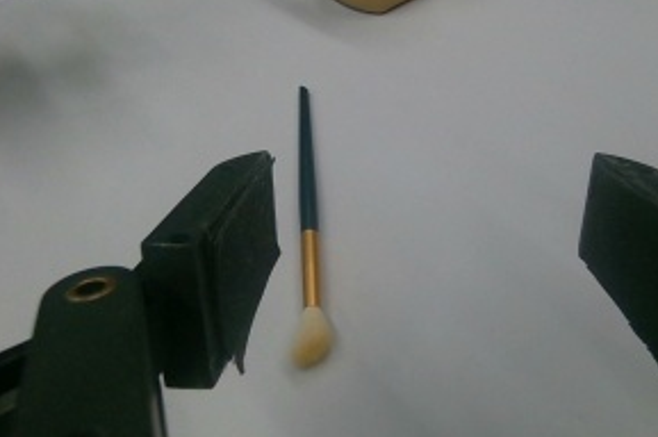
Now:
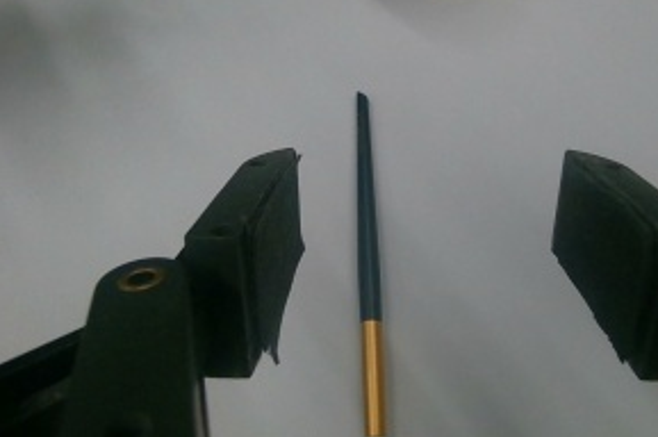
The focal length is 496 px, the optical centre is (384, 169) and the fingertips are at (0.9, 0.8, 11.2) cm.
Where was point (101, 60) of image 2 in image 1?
[85, 88]
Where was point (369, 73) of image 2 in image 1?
[311, 77]
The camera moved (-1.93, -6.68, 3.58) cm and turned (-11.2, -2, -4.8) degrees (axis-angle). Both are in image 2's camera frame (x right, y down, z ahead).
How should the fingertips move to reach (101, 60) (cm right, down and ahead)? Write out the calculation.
In image 1: (85, 88)
Lens distortion: small
Without the rotation = (85, 88) rotated by (11.2, 2, 4.8) degrees = (104, -39)
Shift in y = -39 - 60 = -99 px
Pixels from centre = -39 - 169 = -208 px
Depth = (focal length * move down - pixels from centre * move ahead) / shift = (496 * (-6.68) - (-208) * 3.58) / (-99) = (-3313.28 - (-744.64)) / (-99) = -2568.64 / (-99) = 25.9 cm
Right of the camera ~ -15.0 cm
Down from the camera ~ -5.8 cm
From the fingertips = (right, down, depth) - fingertips = (-15.0, -5.8, 25.9) - (0.9, 0.8, 11.2) = (-15.9, -6.6, 14.7) cm
Between the fingers? no
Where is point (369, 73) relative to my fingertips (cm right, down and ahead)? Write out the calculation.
In image 1: (311, 77)
Lens distortion: small
Without the rotation = (311, 77) rotated by (11.2, 2, 4.8) degrees = (337, -33)
Shift in y = -33 - 73 = -106 px
Pixels from centre = -33 - 169 = -202 px
Depth = (focal length * move down - pixels from centre * move ahead) / shift = (496 * (-6.68) - (-202) * 3.58) / (-106) = (-3313.28 - (-723.16)) / (-106) = -2590.12 / (-106) = 24.4 cm
Right of the camera = (x - centre x) * depth / focal length = (369 - 384) * 24.4 / 496 = -0.7 cm
Down from the camera = (y - centre y) * depth / focal length = (73 - 169) * 24.4 / 496 = -4.7 cm
From the fingertips = (right, down, depth) - fingertips = (-0.7, -4.7, 24.4) - (0.9, 0.8, 11.2) = (-1.6, -5.5, 13.2) cm
Between the fingers? no
